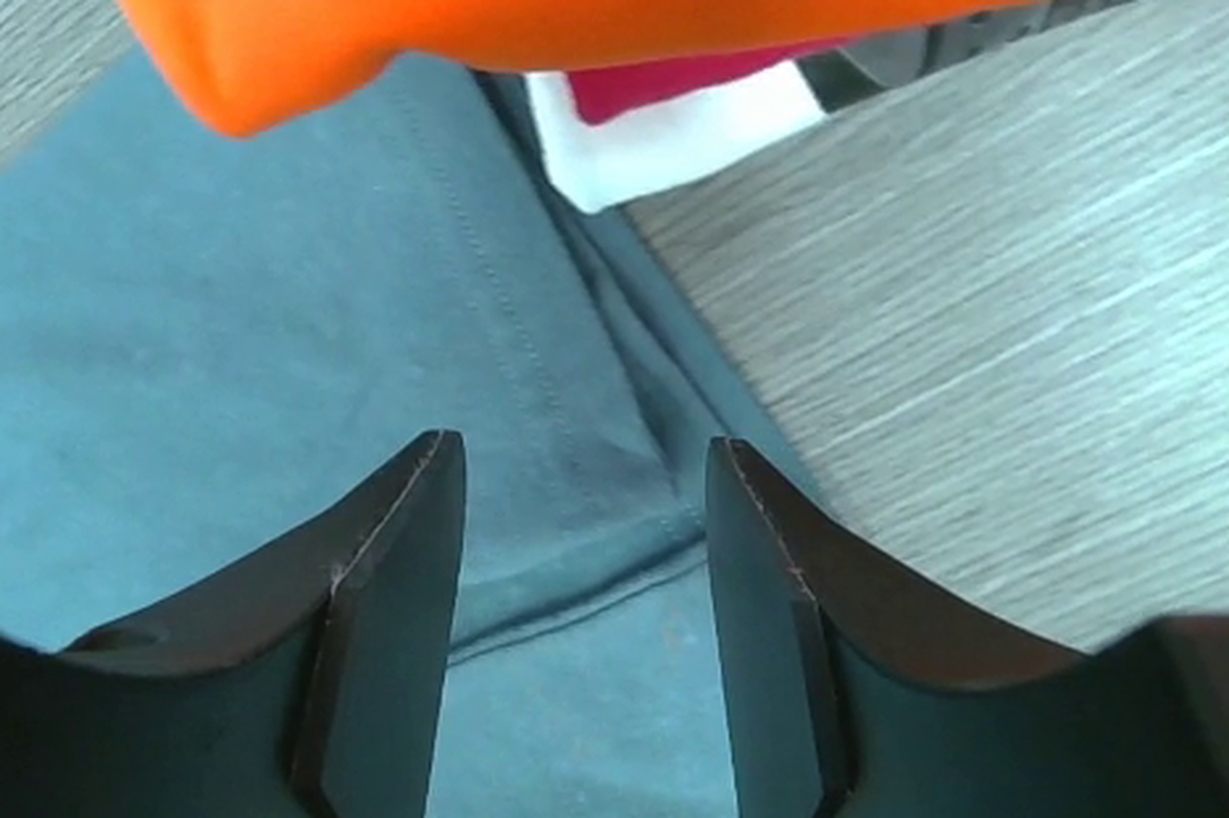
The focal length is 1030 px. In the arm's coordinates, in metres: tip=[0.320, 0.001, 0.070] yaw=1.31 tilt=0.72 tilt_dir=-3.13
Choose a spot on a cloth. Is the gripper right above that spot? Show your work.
Cloth: pixel (177, 330)
Going straight down, the gripper lands at: (648, 383)
Gap right in the image ≈ -0.102 m
Gap up in the image ≈ 0.006 m
Image right, in the arm's axes = (cos(yaw), sin(yaw)) = (cos(1.31), sin(1.31)) = (0.258, 0.966)
Image up, in the arm's axes = (-sin(yaw), cos(yaw)) = (-0.966, 0.258)
Move = gap right · image right + gap up · image up = -0.102 · (0.258, 0.966) + 0.006 · (-0.966, 0.258) = (-0.032, -0.097) m
New position = tip + move = (0.320, 0.001) + (-0.032, -0.097) = (0.288, -0.096) m
Length of the move = √((-0.032)² + (-0.097)²) = 0.102 m
Lined up (within 0.02 m)? 0.102 ≥ 0.02, so no
